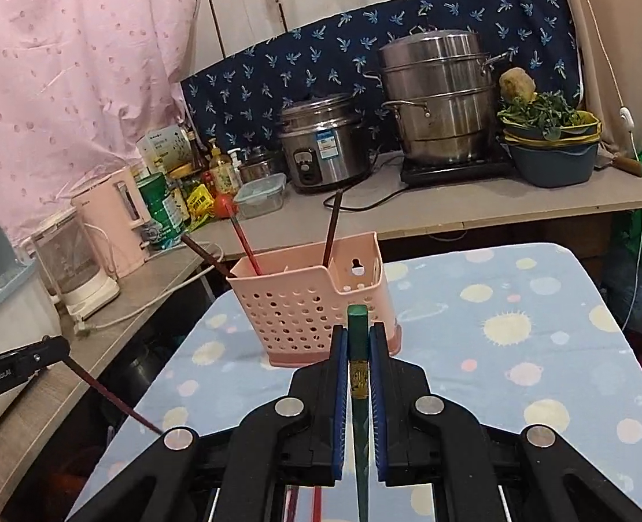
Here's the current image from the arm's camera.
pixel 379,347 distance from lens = 4 inches
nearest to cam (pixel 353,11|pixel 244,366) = pixel 244,366
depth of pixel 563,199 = 24 inches
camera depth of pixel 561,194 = 24 inches
